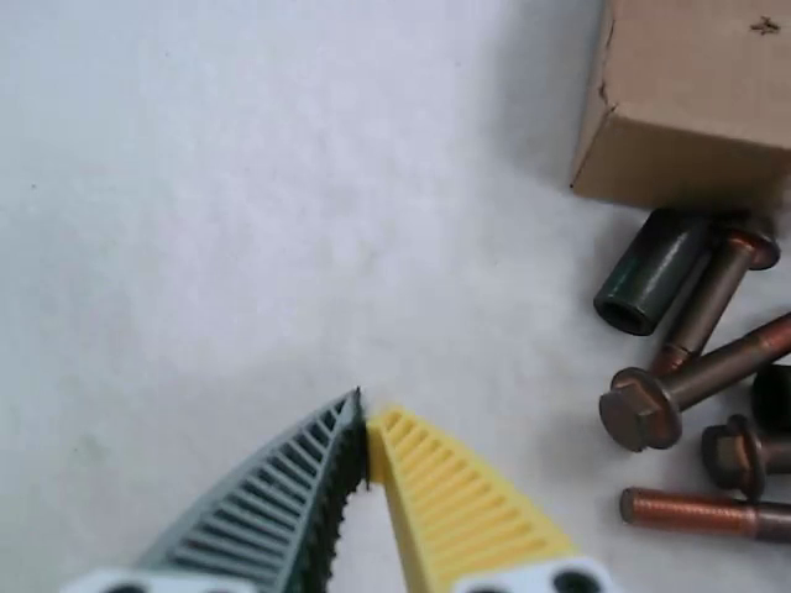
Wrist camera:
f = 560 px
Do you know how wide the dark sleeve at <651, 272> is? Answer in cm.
1.8 centimetres
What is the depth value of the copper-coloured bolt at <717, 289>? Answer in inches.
6.3 inches
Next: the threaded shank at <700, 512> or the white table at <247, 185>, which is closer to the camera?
the threaded shank
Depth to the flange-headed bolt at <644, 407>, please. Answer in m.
0.139 metres
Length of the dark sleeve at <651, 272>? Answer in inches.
1.6 inches
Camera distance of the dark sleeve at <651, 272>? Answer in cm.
15.9 centimetres
